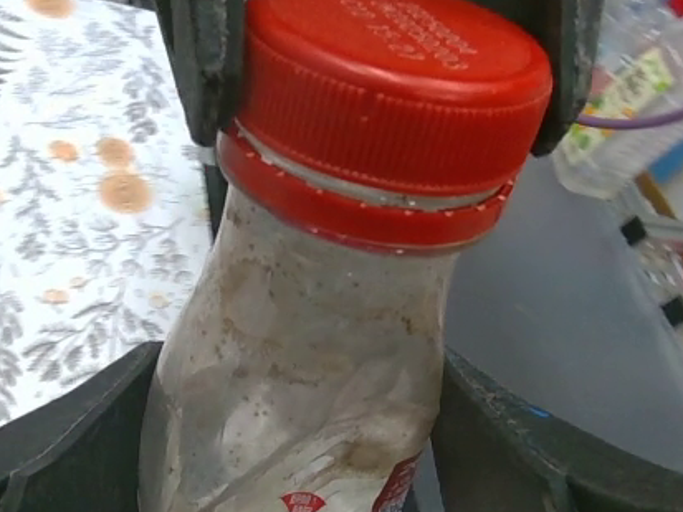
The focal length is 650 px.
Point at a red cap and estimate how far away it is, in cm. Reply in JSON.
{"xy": [392, 86], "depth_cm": 6.9}
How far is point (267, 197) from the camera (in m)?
0.082
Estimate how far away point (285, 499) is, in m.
0.112
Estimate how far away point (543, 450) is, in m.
0.084
